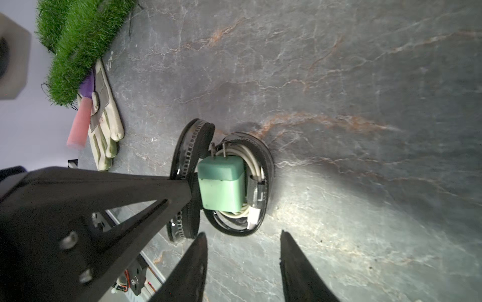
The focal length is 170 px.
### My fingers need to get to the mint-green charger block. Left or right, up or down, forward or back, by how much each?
left 18 mm, up 15 mm and forward 44 mm

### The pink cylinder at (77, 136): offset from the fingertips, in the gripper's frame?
left 309 mm, down 37 mm and forward 224 mm

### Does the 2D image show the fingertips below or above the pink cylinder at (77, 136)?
below

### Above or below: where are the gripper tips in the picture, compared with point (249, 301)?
above

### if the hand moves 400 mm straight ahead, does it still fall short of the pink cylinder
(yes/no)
no

